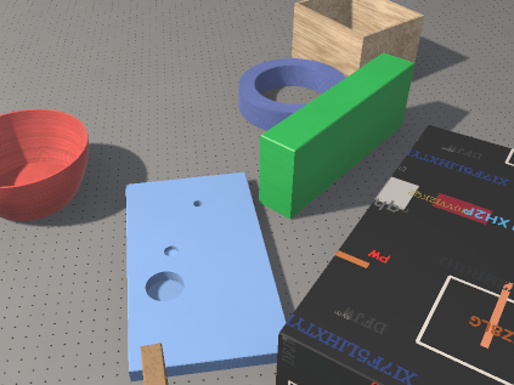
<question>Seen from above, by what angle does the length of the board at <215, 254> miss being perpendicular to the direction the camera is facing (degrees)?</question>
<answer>80</answer>
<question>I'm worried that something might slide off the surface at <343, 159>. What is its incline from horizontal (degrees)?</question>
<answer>90</answer>
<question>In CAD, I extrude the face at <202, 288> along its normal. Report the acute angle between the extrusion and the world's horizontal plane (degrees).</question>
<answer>90</answer>
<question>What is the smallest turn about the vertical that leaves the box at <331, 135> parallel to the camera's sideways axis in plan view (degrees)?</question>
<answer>50</answer>
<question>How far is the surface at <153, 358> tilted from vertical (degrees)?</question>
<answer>90</answer>
